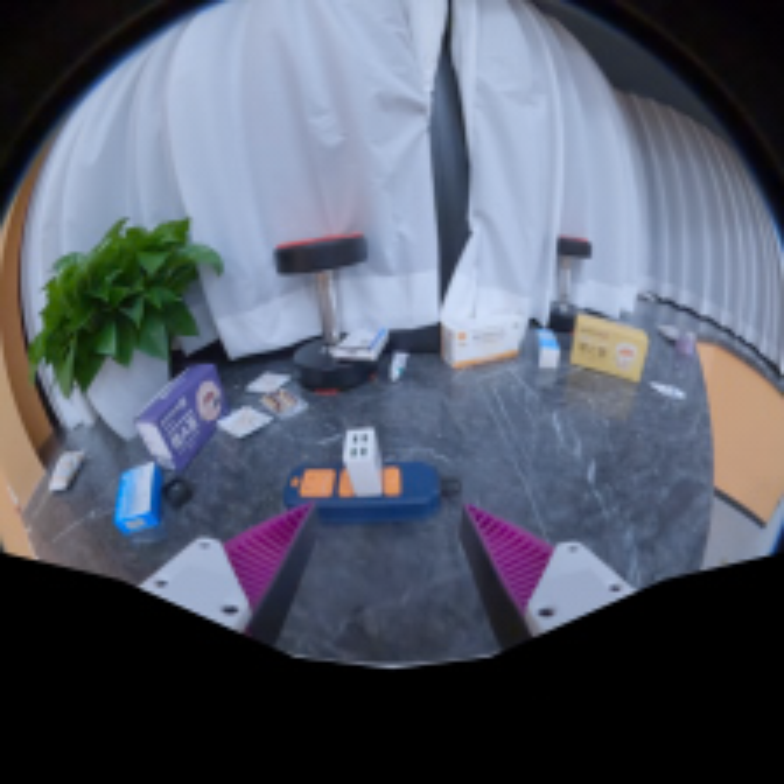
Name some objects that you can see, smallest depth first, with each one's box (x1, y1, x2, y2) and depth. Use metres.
white power adapter: [343, 427, 382, 497], 0.276 m
blue power strip: [284, 462, 441, 522], 0.298 m
small black object: [161, 480, 192, 508], 0.319 m
small black object: [441, 476, 462, 497], 0.319 m
purple box: [136, 364, 228, 469], 0.385 m
black round stool: [276, 234, 378, 392], 0.430 m
white packet: [217, 406, 273, 438], 0.475 m
yellow box: [570, 315, 648, 382], 0.525 m
small black object: [294, 340, 378, 392], 0.528 m
small blue white box: [539, 329, 560, 368], 0.566 m
white orange box: [441, 315, 525, 368], 0.598 m
white packet: [245, 371, 290, 396], 0.609 m
black round stool: [550, 238, 592, 332], 0.745 m

